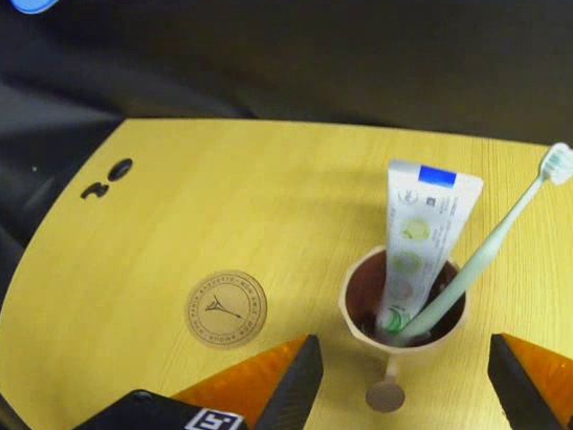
[request] Looking at this photo, what's the depth of the spot at (326, 116)?
[reply] ~0.418 meters.
[request] Checking: how far is the spot at (310, 364) from the spot at (326, 116)?
[reply] ~0.359 meters.
[request] i need the depth for the spot at (329, 392)
[reply] ~0.239 meters.
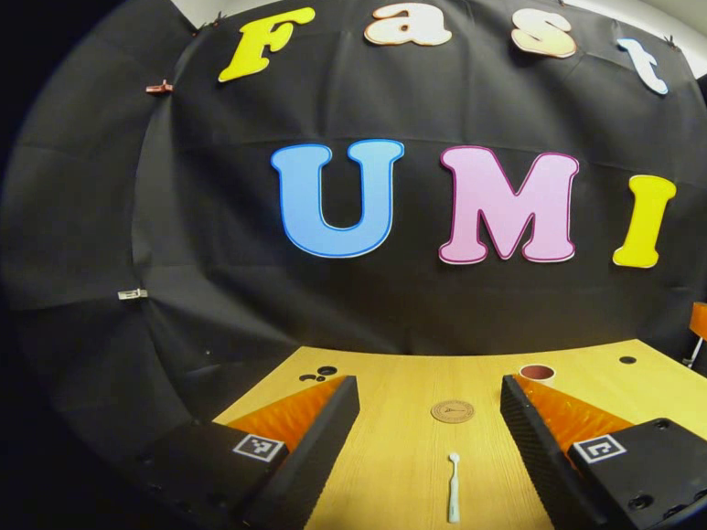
[request] Looking at this photo, what's the depth of the spot at (429, 269)?
[reply] ~0.707 meters.
[request] Checking: how far is the spot at (429, 269) from the spot at (655, 298)?
[reply] ~0.754 meters.
[request] i need the depth for the spot at (655, 298)
[reply] ~0.536 meters.
